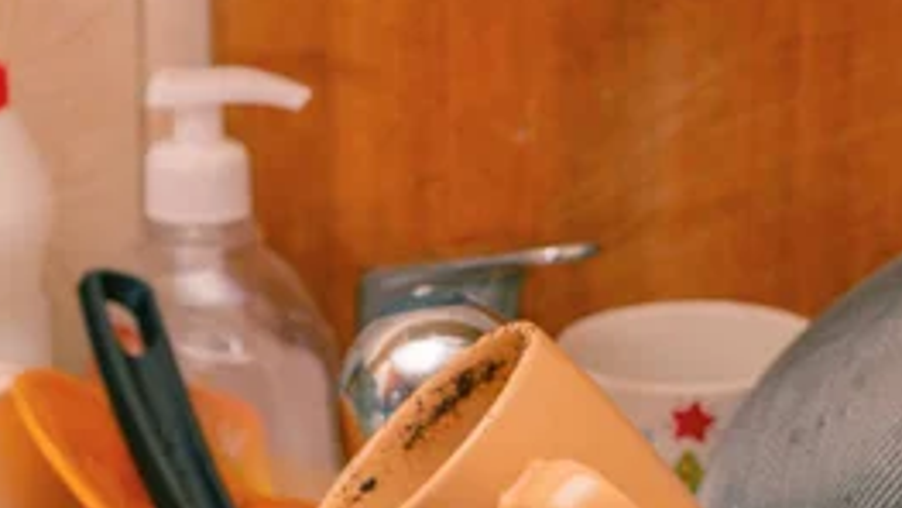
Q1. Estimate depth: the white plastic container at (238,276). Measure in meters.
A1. 1.30

